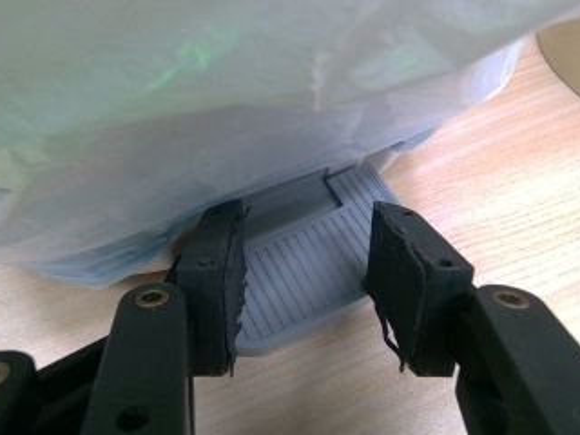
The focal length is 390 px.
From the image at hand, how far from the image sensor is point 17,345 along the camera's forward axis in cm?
12.2

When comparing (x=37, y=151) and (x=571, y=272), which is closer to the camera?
(x=37, y=151)

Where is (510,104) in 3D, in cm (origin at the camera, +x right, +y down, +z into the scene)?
(10.4, -5.4, 18.9)

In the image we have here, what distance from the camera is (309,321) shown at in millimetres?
108

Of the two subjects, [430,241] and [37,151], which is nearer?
[37,151]

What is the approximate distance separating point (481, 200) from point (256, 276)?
0.093 meters

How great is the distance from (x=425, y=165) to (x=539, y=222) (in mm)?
46

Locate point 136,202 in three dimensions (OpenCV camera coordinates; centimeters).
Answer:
(-3.2, -0.3, 8.0)

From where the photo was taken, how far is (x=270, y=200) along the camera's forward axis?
0.137 metres

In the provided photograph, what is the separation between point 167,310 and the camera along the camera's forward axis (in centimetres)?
6.7

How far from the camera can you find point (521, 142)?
0.175 meters

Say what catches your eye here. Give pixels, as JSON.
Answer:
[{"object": "white bag", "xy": [164, 100]}]

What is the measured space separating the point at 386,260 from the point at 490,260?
0.206 feet

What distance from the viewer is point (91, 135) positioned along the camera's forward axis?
6.0cm

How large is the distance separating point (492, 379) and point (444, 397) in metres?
0.061

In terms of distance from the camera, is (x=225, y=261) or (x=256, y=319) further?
(x=256, y=319)

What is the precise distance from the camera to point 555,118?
18.6 cm

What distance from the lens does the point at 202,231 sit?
9.0 centimetres
